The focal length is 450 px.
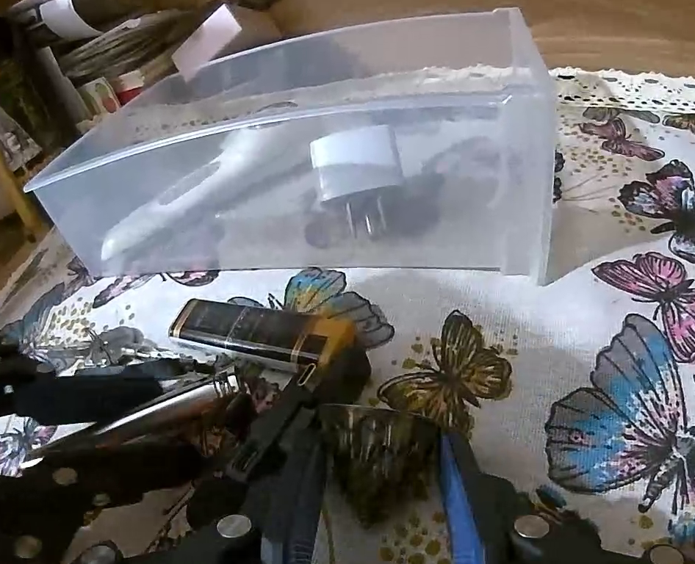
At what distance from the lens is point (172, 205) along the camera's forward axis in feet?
0.62

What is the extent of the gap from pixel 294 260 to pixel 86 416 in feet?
0.35

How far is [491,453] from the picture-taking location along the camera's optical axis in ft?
0.39

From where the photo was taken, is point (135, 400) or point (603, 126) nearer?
point (135, 400)

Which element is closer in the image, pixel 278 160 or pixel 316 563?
pixel 316 563

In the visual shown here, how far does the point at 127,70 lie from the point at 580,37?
379mm

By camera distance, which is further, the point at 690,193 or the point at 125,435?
the point at 690,193

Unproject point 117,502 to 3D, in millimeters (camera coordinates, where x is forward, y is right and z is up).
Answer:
(108, -68, -62)

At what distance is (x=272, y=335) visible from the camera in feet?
0.53

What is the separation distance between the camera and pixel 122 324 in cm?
20.8

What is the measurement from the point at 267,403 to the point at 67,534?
0.269 ft

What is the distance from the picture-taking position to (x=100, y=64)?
12.45 inches

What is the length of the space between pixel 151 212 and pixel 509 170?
0.502 feet

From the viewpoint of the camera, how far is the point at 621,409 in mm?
114

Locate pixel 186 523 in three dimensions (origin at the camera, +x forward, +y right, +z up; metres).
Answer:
(0.121, -0.052, -0.074)

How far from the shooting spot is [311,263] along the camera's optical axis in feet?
0.64

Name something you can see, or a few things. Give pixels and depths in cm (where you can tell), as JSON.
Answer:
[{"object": "clear plastic bin", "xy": [317, 168]}, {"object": "dark ribbed cone", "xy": [383, 454], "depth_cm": 10.8}]

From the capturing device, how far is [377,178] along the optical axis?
15.4 centimetres
